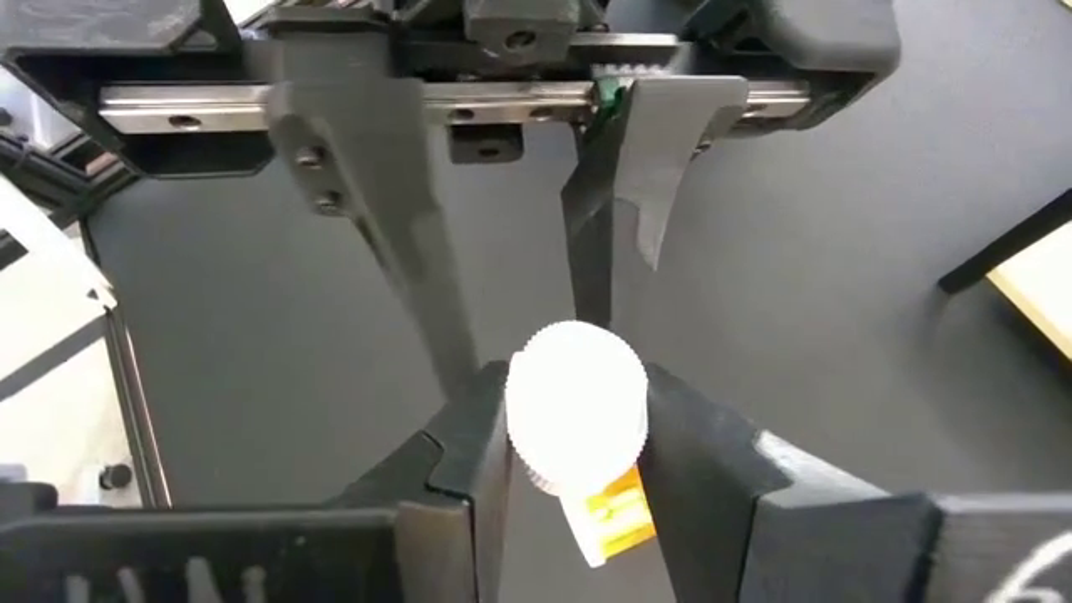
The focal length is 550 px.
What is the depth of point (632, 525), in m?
0.293
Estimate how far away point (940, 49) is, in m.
0.364
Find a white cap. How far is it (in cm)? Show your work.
Position in the image: (575, 394)
Endpoints: (573, 322), (579, 496)
Span in the image = sqrt((579 - 573)**2 + (496 - 322)**2) = 174 px
True span ~ 2.9 cm
Distance = focal length * true span / span in the image = 550 * 2.9 / 174 = 9.2 cm
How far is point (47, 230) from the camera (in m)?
0.436
